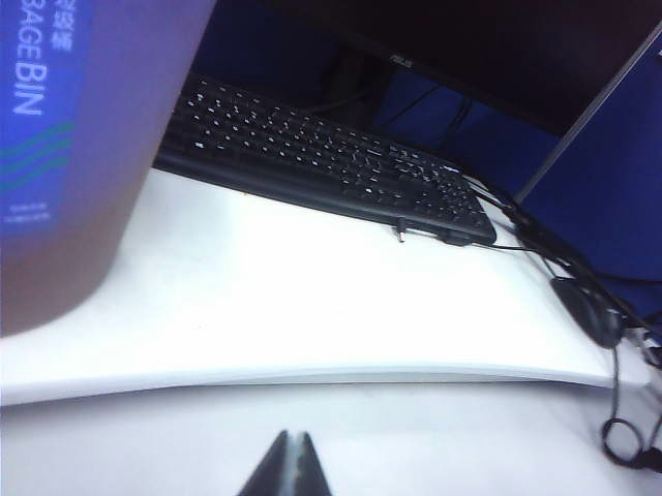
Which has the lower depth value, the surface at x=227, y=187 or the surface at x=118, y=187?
The surface at x=118, y=187
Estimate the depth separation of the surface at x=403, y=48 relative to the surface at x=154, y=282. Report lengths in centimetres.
~21.3cm
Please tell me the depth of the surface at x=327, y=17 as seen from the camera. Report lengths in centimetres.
~47.7cm
